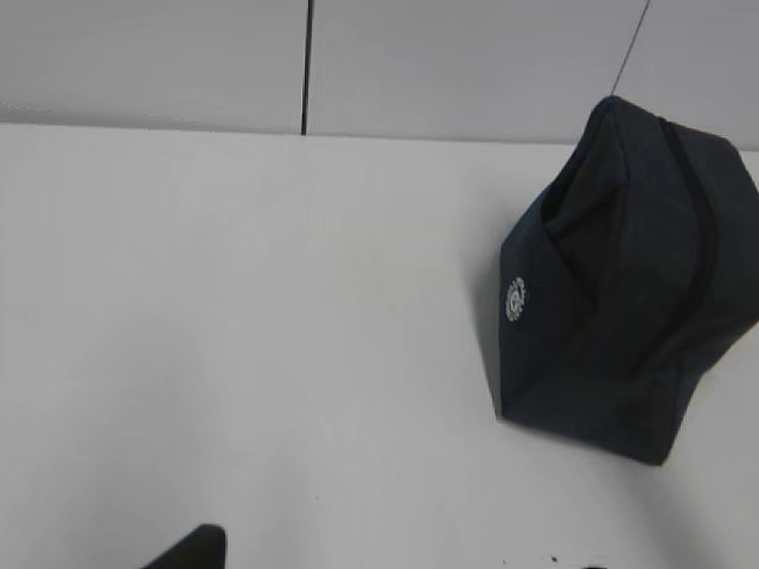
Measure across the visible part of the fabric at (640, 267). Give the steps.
Actual span ≈ 24.4 cm
Opposite edges: (535, 426), (724, 140)
Span in the image = √((724 - 535)² + (426 - 140)²) = 343 px
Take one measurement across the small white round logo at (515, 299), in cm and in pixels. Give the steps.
Actual span ≈ 3.2 cm
Opposite edges: (515, 279), (515, 320)
Span in the image = 320 - 279 = 41 px
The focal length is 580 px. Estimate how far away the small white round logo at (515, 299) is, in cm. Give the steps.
Depth = focal length × actual span / span in the image = 580 × 3.2 / 41 = 45.3 cm
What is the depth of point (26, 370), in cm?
41.3
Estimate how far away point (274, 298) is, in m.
0.48
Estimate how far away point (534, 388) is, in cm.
39.7
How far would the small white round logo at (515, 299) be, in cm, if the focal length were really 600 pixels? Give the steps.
Depth = focal length × actual span / span in the image = 600 × 3.2 / 41 = 46.8 cm
